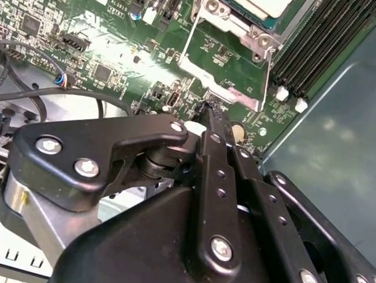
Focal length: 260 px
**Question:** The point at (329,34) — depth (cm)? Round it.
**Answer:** 20 centimeters

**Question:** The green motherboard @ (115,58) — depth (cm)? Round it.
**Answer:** 21 centimeters

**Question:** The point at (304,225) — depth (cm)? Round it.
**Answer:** 11 centimeters

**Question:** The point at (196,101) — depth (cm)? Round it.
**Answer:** 23 centimeters

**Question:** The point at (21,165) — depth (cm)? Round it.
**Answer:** 7 centimeters

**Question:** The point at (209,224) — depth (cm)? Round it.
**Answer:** 7 centimeters

